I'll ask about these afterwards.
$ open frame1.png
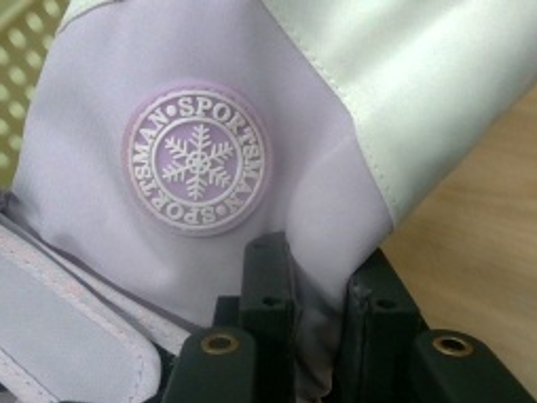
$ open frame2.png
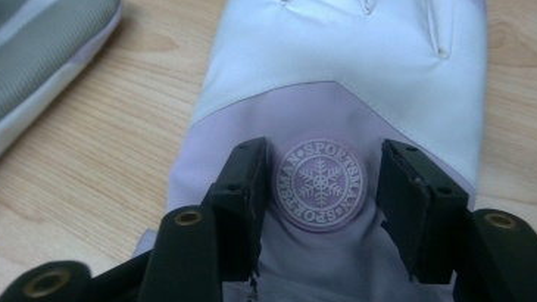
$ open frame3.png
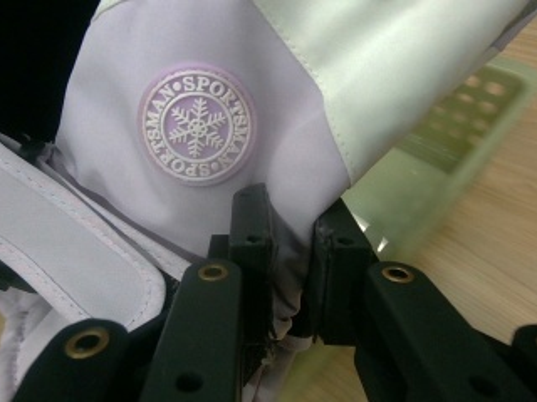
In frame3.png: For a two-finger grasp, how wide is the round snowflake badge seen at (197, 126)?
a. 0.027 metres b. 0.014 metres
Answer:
a
